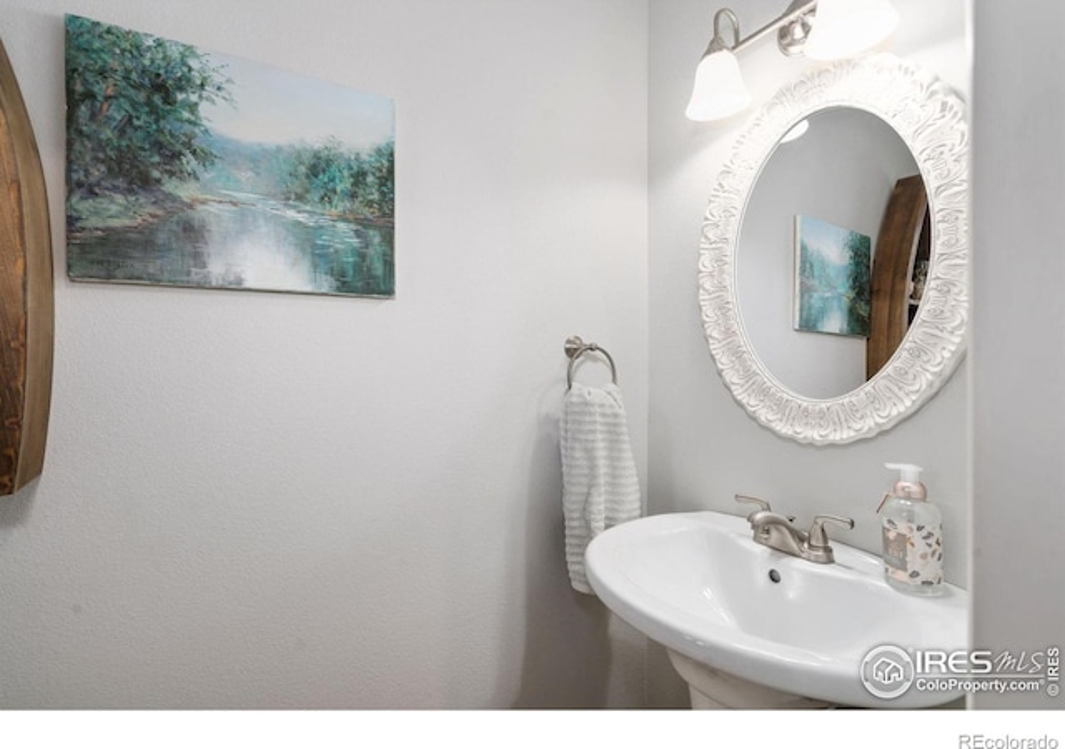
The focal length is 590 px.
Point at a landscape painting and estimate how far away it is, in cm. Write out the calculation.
Position in the image: (223, 172)
Opposite edges: (67, 122), (393, 225)
Span in pixels = √((393 − 67)² + (225 − 122)²) = 342 px
Actual span ≈ 58.5 cm
Depth = focal length × actual span / span in pixels = 590 × 58.5 / 342 = 100.9 cm
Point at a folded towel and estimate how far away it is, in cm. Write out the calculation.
Position in the image: (594, 471)
Opposite edges: (588, 591), (599, 388)
Span in pixels = √((599 − 588)² + (591 − 388)²) = 203 px
Actual span ≈ 42.9 cm
Depth = focal length × actual span / span in pixels = 590 × 42.9 / 203 = 124.7 cm
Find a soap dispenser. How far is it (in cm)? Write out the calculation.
Position in the image: (912, 535)
Opposite edges: (902, 463), (919, 595)
Span in pixels = √((919 − 902)² + (595 − 463)²) = 133 px
Actual span ≈ 19.9 cm
Depth = focal length × actual span / span in pixels = 590 × 19.9 / 133 = 88.3 cm
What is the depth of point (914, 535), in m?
0.89
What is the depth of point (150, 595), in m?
0.98
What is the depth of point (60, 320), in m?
0.93
